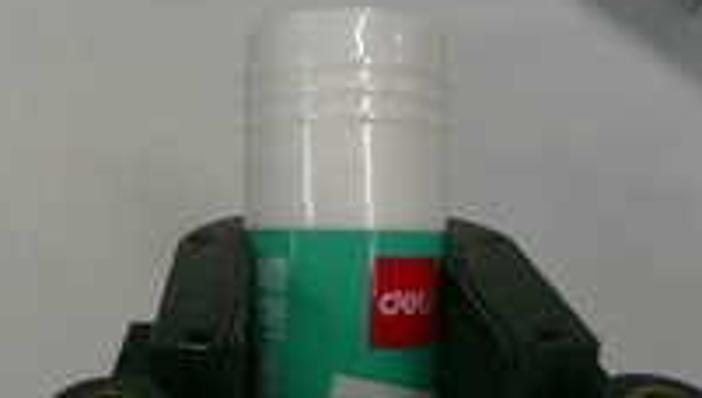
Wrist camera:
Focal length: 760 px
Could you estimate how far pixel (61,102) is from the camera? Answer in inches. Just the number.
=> 7.8
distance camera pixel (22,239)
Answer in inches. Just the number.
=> 7.3
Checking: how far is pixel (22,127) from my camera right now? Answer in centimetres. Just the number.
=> 19.5
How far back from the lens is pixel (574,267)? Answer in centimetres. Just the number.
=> 18.9
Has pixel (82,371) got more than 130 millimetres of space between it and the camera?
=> yes
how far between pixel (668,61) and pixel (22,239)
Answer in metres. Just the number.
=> 0.173
